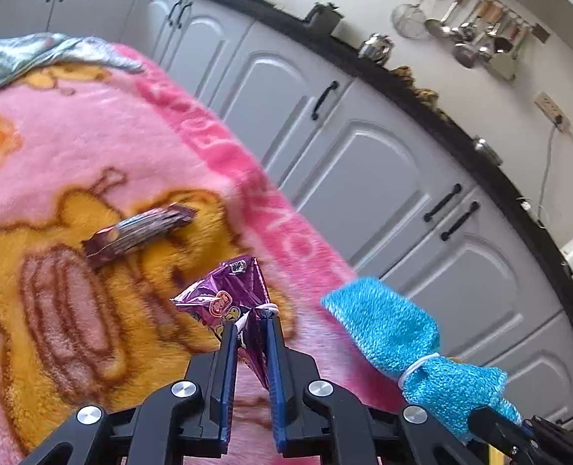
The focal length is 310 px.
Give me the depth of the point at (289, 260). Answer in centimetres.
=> Somewhere near 26.0 cm.
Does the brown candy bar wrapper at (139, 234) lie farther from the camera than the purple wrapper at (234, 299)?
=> Yes.
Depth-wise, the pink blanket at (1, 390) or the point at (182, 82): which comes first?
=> Pretty sure it's the pink blanket at (1, 390).
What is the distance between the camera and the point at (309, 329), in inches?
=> The camera is 8.7 in from the point at (309, 329).
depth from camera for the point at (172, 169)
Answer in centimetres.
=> Around 25.9 cm.
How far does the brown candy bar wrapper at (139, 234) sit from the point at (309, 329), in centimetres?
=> Close to 13.9 cm.
